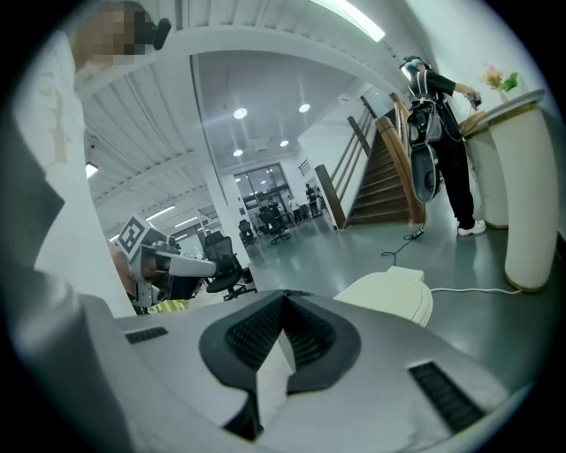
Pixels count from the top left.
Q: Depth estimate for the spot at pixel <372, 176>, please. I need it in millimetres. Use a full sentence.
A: The depth of the spot at pixel <372, 176> is 2523 mm.
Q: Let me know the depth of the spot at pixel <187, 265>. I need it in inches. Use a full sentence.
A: The camera is separated from the spot at pixel <187, 265> by 6.8 in.
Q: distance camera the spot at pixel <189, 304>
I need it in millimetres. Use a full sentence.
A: The depth of the spot at pixel <189, 304> is 2239 mm.
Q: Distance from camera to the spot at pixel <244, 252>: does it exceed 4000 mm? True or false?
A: false
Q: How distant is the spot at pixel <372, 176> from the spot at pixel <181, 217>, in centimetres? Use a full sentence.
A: Taking depth into account, the spot at pixel <181, 217> and the spot at pixel <372, 176> are 578.5 cm apart.
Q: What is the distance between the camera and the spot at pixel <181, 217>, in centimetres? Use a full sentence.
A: The z-distance from the camera to the spot at pixel <181, 217> is 401.6 cm.
